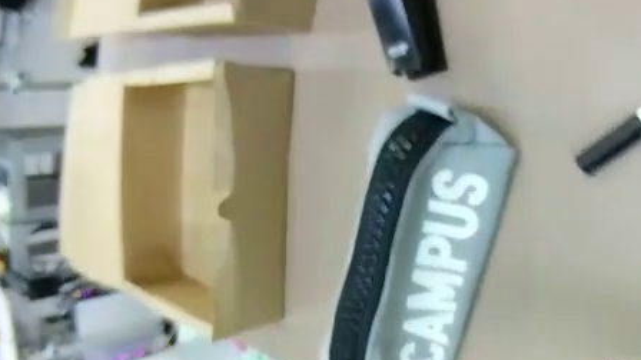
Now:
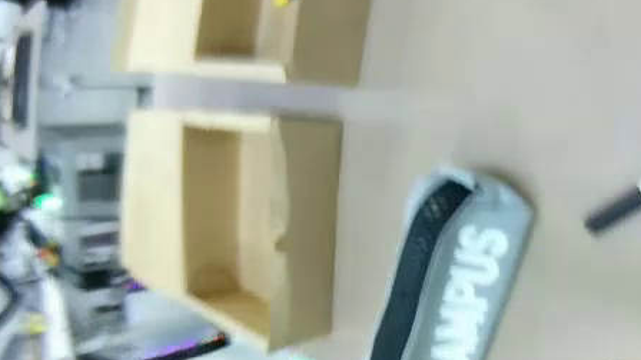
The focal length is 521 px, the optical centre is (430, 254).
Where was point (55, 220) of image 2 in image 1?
[3, 225]
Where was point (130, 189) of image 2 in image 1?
[69, 166]
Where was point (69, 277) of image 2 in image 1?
[17, 286]
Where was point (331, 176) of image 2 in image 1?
[282, 135]
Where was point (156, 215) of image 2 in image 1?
[92, 193]
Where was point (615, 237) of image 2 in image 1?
[612, 177]
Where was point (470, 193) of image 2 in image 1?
[443, 123]
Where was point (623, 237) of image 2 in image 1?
[624, 178]
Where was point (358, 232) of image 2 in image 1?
[312, 196]
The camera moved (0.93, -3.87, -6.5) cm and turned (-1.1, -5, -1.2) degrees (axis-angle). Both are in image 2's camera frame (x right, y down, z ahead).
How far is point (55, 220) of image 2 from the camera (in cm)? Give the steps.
Same point in image 1: (3, 225)
Lens distortion: too large to triangulate
Estimated depth ≈ 168.9 cm
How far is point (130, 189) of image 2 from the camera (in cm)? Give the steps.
Same point in image 1: (69, 166)
Lens distortion: too large to triangulate
Estimated depth ≈ 66.7 cm
